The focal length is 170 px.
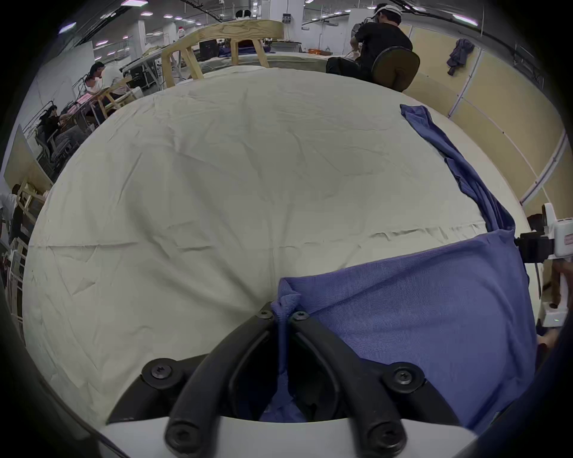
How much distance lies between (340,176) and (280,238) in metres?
0.09

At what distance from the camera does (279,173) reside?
0.15 meters

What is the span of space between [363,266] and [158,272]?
0.507ft

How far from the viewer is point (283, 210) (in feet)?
0.44

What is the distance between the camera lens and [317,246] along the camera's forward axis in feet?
0.40

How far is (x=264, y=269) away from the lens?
11.0cm

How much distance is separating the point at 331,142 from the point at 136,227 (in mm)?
233

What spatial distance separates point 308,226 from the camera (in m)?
0.13

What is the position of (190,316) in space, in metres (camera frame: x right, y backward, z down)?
(-0.063, -0.090, 0.057)

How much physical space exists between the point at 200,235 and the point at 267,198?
6.1cm

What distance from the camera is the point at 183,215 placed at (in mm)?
126

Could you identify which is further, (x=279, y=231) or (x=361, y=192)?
(x=361, y=192)

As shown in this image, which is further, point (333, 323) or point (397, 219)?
point (397, 219)

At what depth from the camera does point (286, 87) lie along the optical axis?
12.15 inches

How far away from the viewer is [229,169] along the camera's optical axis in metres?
0.15

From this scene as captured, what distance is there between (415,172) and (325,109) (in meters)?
0.18

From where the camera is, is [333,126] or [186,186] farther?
[333,126]

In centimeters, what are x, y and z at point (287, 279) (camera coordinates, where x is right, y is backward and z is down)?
(0.1, -10.9, 3.3)

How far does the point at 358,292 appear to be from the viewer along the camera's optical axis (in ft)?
0.36

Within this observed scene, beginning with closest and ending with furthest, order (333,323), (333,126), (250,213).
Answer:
(333,323) → (250,213) → (333,126)

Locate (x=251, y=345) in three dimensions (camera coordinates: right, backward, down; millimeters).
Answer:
(-16, -65, 53)

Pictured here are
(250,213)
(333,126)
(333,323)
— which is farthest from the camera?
(333,126)

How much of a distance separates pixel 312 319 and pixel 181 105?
1.456ft
